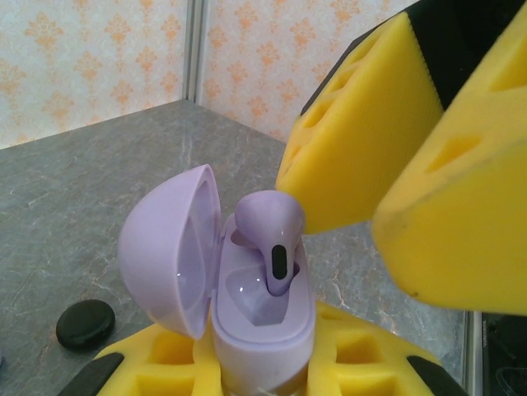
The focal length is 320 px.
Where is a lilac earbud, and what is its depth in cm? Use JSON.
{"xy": [269, 218], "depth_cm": 6.9}
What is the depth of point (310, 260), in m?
0.45
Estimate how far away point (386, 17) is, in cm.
57.9
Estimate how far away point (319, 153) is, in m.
0.08
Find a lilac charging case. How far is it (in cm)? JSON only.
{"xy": [187, 266], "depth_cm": 6.0}
